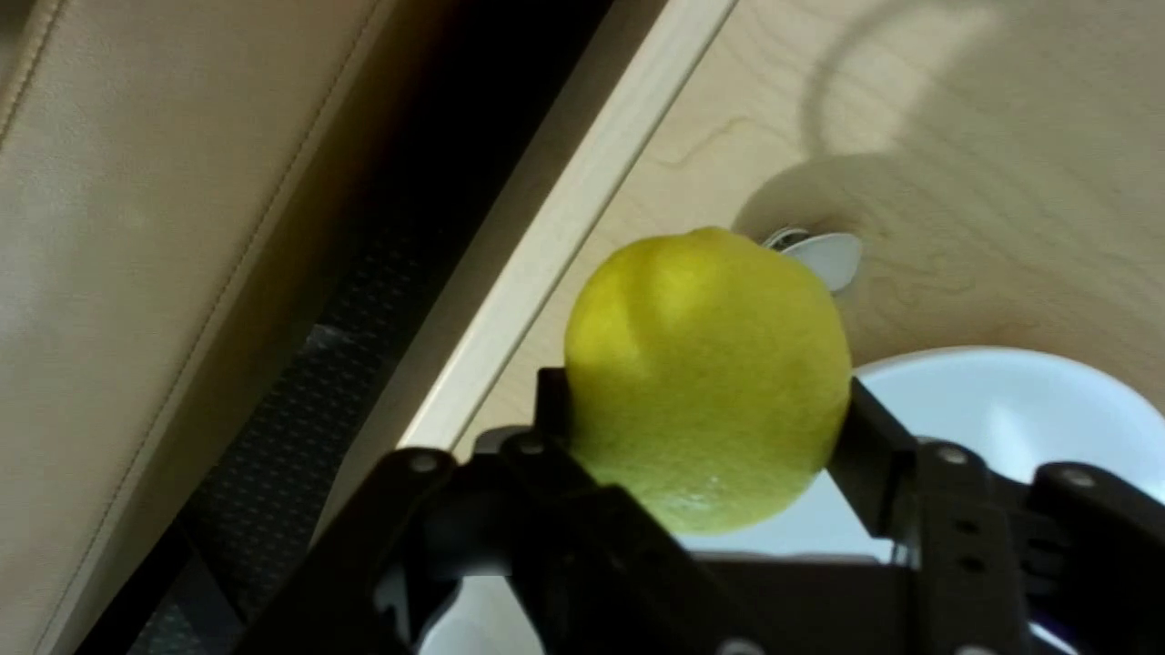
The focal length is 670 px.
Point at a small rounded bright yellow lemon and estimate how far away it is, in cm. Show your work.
Location: (709, 363)
Edge pixels: (697, 535), (716, 227)
Span in the image = √((716 − 697)² + (535 − 227)²) = 309 px
Physical span ≈ 7.0 cm
Depth = focal length × physical span ÷ span in the image = 670 × 7.0 ÷ 309 = 15.2 cm
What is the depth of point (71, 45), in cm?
20.6
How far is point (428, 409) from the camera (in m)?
0.244
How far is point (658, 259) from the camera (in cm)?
15.0
